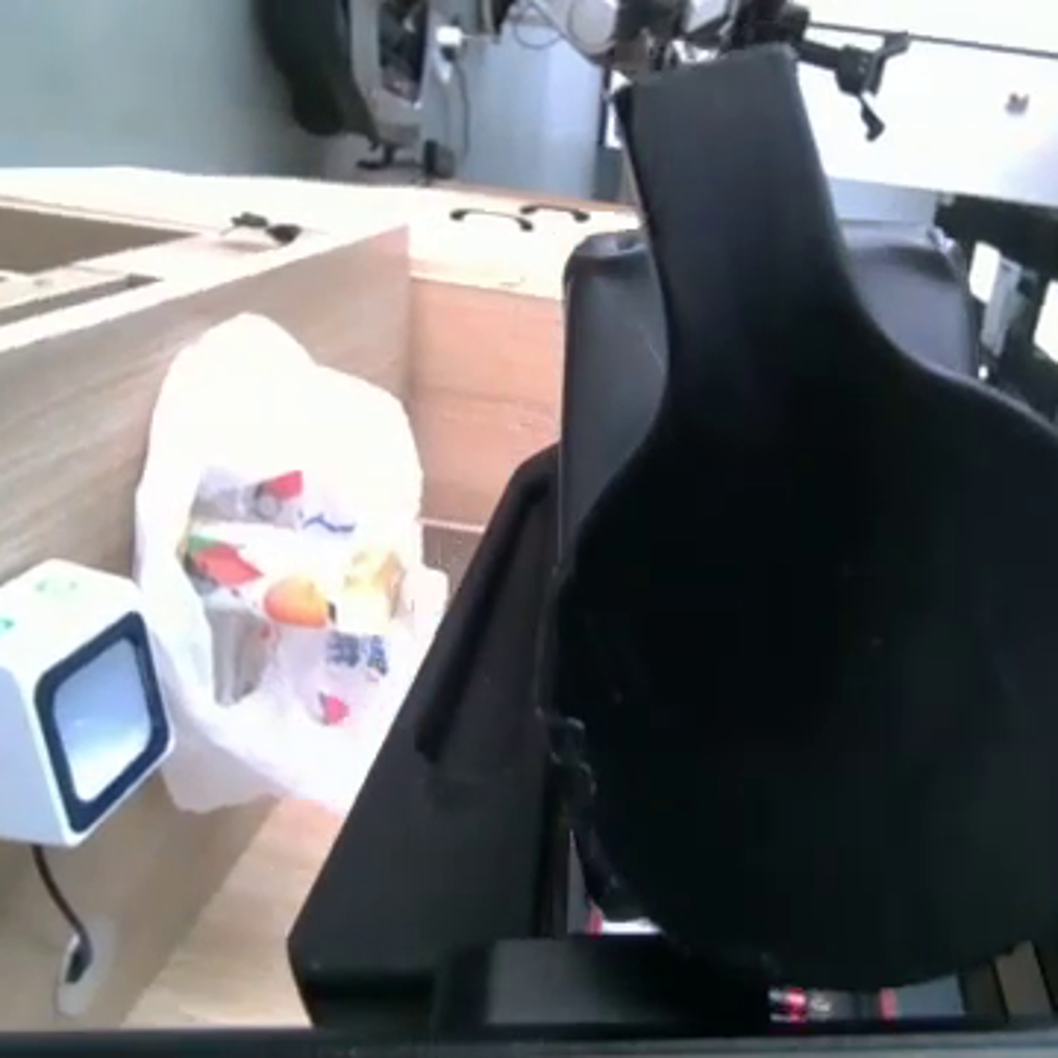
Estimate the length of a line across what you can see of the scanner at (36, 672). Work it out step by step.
True size ≈ 13.4 cm
Edge pixels: (20, 573), (65, 843)
Apparent size = √((65 − 20)² + (843 − 573)²) = 274 px
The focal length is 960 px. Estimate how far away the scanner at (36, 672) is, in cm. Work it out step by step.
Distance from the camera = focal length × true size ÷ apparent size = 960 × 13.4 ÷ 274 = 46.9 cm
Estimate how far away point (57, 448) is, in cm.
49.7
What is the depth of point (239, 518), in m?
0.636
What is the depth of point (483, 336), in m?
1.040
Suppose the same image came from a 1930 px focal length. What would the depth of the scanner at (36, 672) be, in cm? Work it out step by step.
Distance from the camera = focal length × true size ÷ apparent size = 1930 × 13.4 ÷ 274 = 94.4 cm
